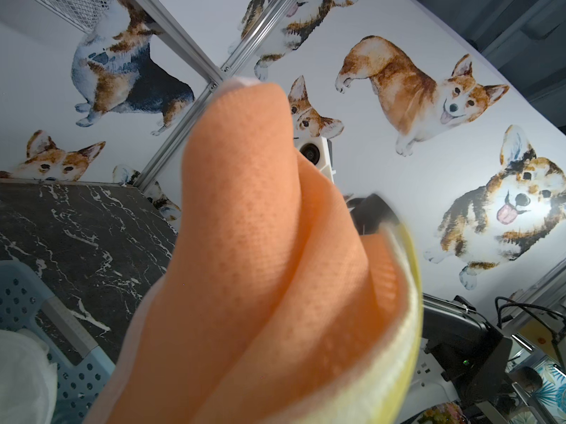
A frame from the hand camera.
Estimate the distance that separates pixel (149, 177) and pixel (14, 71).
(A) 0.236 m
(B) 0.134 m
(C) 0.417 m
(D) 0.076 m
(C) 0.417 m
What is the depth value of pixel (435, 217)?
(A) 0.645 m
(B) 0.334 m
(A) 0.645 m
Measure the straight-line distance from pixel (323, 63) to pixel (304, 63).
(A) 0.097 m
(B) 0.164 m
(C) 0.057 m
(C) 0.057 m
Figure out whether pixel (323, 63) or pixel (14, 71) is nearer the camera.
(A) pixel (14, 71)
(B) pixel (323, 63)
(A) pixel (14, 71)
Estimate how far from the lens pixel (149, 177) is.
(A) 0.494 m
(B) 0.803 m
(B) 0.803 m
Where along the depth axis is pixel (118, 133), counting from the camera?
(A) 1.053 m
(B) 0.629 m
(B) 0.629 m
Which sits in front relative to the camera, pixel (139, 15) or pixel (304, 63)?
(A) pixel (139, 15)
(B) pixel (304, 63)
(A) pixel (139, 15)
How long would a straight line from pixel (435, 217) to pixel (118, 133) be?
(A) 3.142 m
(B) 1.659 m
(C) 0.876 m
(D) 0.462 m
(C) 0.876 m
